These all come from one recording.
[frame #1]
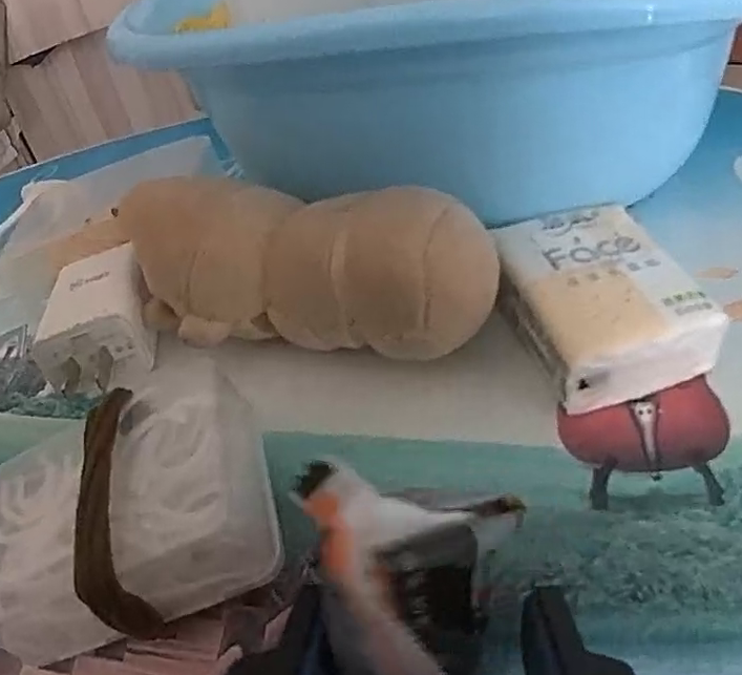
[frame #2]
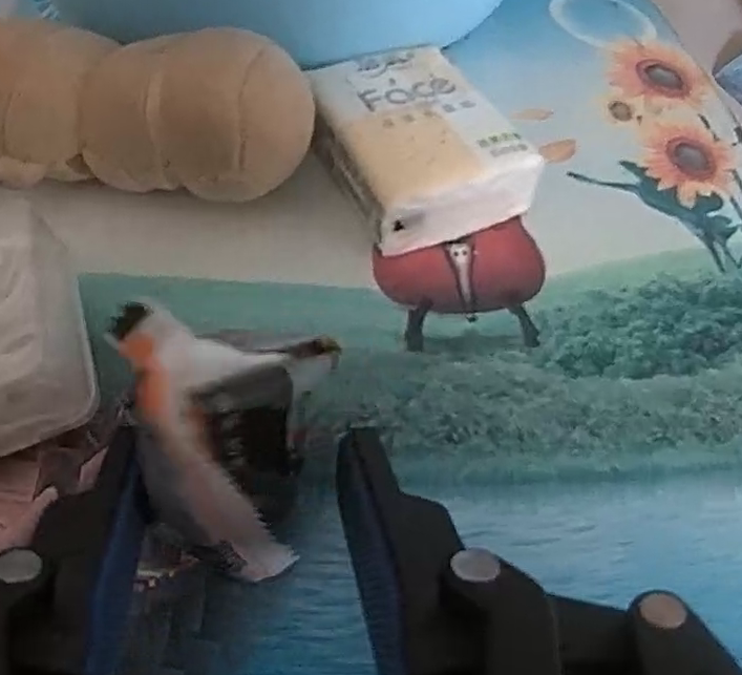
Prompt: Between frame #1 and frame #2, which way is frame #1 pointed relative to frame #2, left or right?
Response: left

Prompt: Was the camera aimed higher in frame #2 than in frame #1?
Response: no

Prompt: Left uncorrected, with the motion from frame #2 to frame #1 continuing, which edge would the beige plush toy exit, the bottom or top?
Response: bottom

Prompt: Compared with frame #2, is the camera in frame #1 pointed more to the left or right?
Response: left

